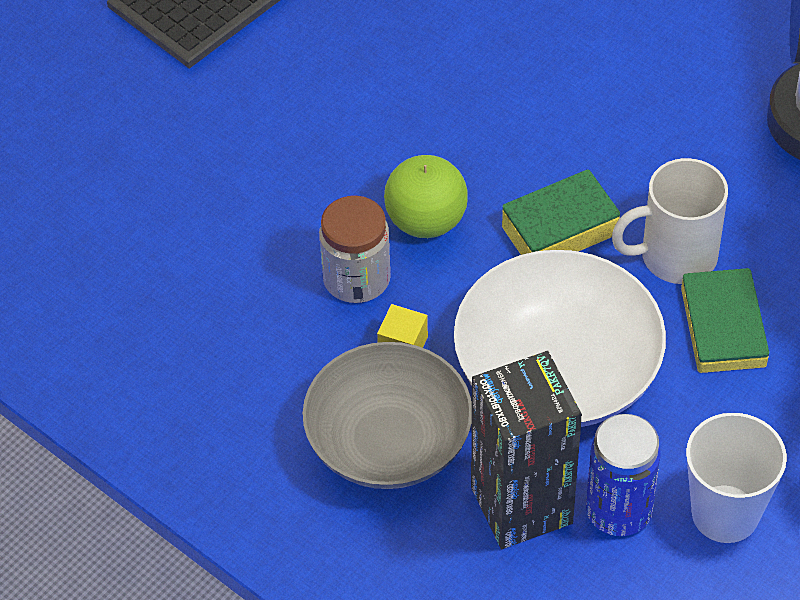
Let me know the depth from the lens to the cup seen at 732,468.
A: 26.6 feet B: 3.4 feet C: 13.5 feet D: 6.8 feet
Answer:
D
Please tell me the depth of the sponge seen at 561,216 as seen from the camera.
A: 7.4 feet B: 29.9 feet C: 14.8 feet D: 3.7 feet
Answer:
A
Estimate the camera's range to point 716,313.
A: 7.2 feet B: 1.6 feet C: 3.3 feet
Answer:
A
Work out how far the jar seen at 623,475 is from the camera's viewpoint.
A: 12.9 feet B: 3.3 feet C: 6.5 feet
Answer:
C
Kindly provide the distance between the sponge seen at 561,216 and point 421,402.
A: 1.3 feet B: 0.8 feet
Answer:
B
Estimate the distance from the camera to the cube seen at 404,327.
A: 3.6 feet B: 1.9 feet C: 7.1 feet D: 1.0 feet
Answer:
C
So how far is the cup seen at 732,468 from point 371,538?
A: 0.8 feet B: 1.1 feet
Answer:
B
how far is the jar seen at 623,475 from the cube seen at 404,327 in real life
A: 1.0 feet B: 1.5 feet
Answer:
A
